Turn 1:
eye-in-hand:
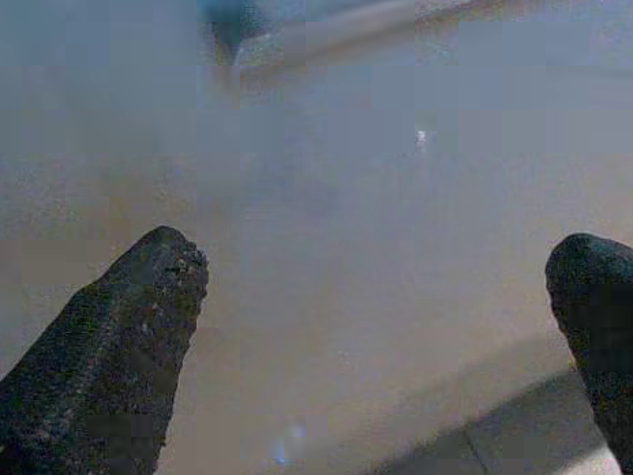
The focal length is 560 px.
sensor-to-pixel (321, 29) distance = 18 centimetres
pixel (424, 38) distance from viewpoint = 21 centimetres
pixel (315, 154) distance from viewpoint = 24 centimetres
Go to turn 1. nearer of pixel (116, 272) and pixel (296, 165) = pixel (116, 272)
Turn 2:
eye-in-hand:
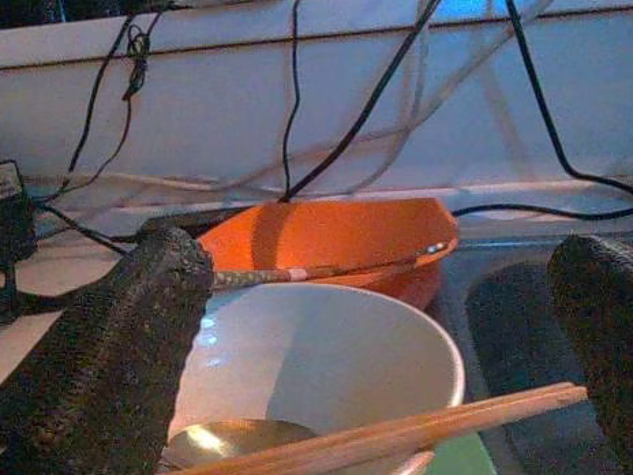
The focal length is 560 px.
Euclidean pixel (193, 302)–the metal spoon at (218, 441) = 17 centimetres
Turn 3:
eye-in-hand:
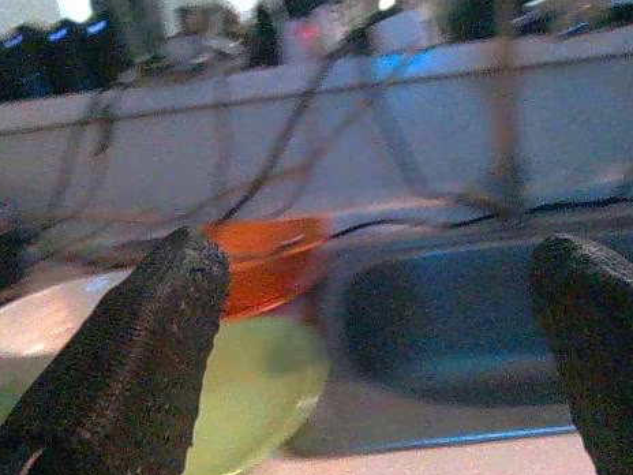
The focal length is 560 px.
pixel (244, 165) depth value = 72 centimetres
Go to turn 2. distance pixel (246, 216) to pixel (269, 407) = 22 centimetres
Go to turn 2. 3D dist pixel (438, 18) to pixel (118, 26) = 30 centimetres
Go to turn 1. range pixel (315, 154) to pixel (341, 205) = 4 centimetres
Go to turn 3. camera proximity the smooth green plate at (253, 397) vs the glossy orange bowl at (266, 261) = the smooth green plate
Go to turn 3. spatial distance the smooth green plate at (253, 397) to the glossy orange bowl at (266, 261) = 16 centimetres
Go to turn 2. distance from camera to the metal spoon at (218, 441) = 24 centimetres
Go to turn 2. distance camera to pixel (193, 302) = 9 centimetres
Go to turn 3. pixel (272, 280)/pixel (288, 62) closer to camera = pixel (272, 280)
